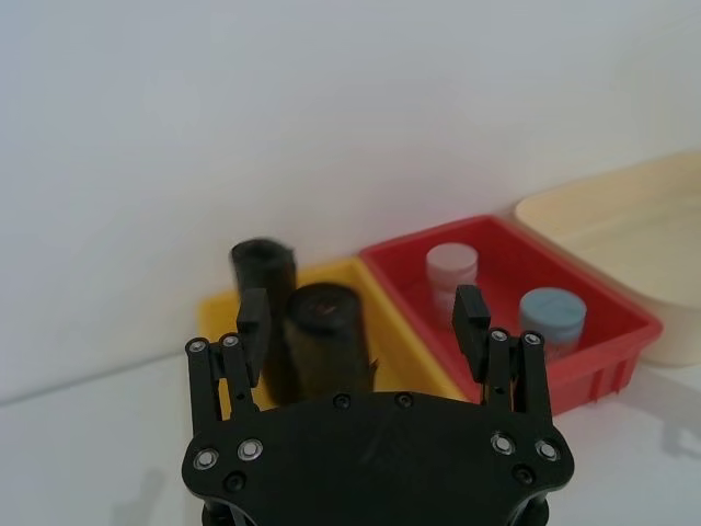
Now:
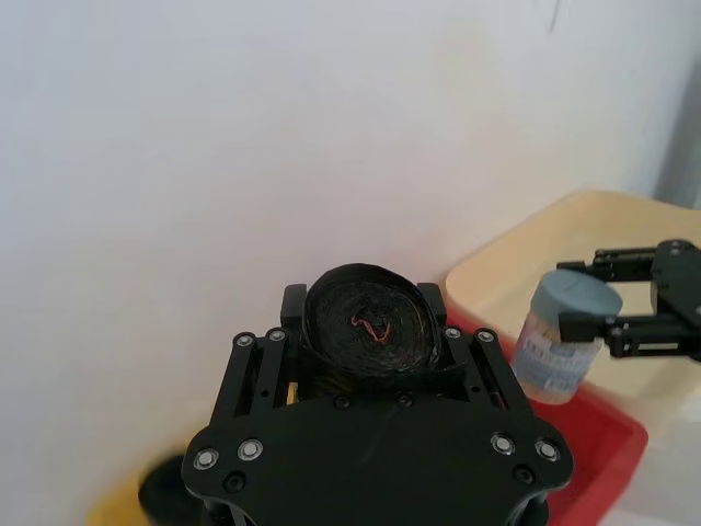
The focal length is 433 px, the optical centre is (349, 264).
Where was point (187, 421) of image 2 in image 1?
hidden
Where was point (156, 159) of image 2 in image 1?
[283, 46]
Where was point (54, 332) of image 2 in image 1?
[203, 159]
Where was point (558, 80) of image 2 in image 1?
[679, 19]
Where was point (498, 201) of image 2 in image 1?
[592, 142]
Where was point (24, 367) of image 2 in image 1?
[184, 179]
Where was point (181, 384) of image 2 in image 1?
[279, 228]
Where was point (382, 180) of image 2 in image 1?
[466, 97]
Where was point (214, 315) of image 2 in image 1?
[310, 179]
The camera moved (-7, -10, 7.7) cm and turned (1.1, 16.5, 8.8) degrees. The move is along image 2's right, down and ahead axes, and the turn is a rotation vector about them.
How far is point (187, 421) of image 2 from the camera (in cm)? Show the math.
Same point in image 1: hidden, so can't triangulate
Estimated depth ≈ 34.5 cm
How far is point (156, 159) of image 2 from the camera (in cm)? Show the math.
Same point in image 1: (283, 46)
Lens distortion: small
With the camera's turn undone = (283, 46) rotated by (-1.1, -16.5, -8.8) degrees = (111, 58)
Shift in y = 58 - 159 = -101 px
Pixels from centre = 58 - 264 = -206 px
Depth = (focal length · move down - pixels from centre · move ahead) / shift = (433 · (-10) - (-206) · 7.7) / (-101) = (-4330 - (-1586.2)) / (-101) = -2743.8 / (-101) = 27.2 cm
